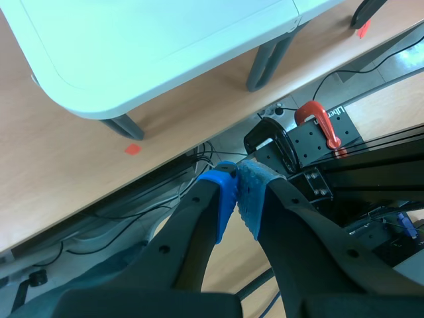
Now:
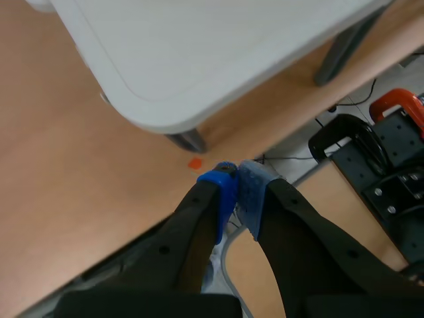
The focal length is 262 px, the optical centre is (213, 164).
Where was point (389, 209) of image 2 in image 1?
hidden
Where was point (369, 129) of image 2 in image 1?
[284, 133]
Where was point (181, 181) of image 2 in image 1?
[118, 165]
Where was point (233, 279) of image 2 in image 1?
hidden
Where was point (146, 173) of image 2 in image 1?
[85, 155]
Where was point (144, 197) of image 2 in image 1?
[81, 178]
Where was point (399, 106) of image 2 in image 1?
[313, 116]
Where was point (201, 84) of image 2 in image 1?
[127, 80]
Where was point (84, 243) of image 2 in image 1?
[15, 219]
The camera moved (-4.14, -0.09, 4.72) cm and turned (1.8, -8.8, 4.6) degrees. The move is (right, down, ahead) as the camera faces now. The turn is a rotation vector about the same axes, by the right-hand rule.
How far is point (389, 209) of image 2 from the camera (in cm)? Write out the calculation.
Same point in image 1: hidden, so can't triangulate
Estimated depth ≈ 37.1 cm
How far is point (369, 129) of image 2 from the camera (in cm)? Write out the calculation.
Same point in image 1: (284, 133)
Lens distortion: small
Corrected for the turn = (284, 133) rotated by (-1.8, 8.8, -4.6) degrees = (326, 132)
Shift in x = 326 − 369 = -43 px
Pixels from centre = 326 − 213 = 113 px
Depth = (focal length × move right − pixels from centre × move ahead) / shift = (262 × (-4.14) − 113 × 4.72) / (-43) = (-1084.68 − 533.36) / (-43) = -1618.04 / (-43) = 37.6 cm
